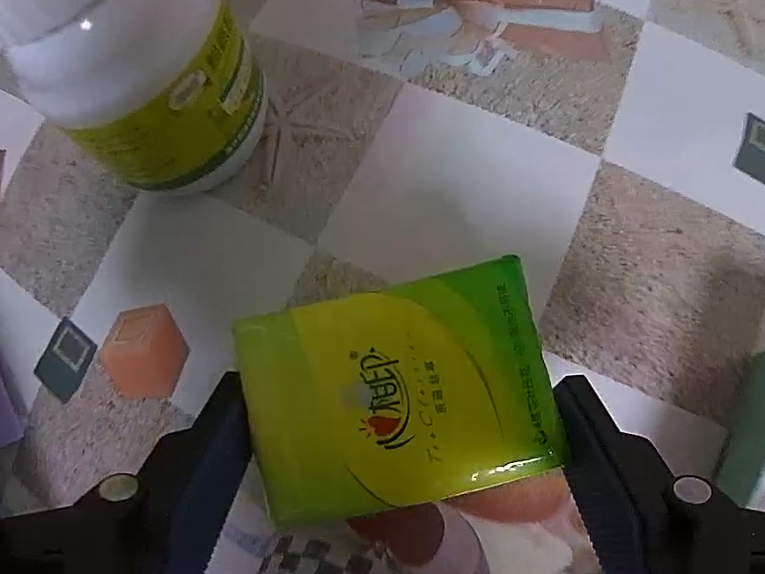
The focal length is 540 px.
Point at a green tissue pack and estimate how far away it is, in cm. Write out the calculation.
Position in the image: (406, 393)
Endpoints: (373, 293), (423, 502)
Size in pixels = sqrt((423 - 373)^2 + (502 - 293)^2) = 215 px
Actual size: about 4.3 cm
Depth = focal length * actual size / size in pixels = 540 * 4.3 / 215 = 10.8 cm
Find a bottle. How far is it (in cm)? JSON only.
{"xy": [107, 12], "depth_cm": 9.1}
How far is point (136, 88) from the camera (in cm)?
10.9
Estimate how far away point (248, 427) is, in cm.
10.4
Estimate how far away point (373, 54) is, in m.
0.177
